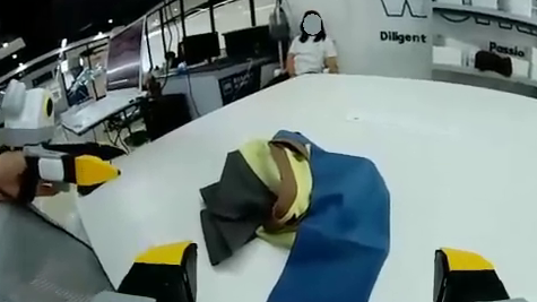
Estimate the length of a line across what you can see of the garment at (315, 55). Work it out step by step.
Physical size ≈ 44.1 cm
Endpoints: (292, 55), (336, 55)
Size in pixels = 336 - 292 = 44 px
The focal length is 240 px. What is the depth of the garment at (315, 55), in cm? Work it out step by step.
Depth = focal length · physical size / size in pixels = 240 · 44.1 / 44 = 240.5 cm
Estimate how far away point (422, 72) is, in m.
2.340
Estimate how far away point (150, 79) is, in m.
3.601
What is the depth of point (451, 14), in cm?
191.8
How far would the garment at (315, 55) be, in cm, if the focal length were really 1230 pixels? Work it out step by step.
Depth = focal length · physical size / size in pixels = 1230 · 44.1 / 44 = 1232.8 cm
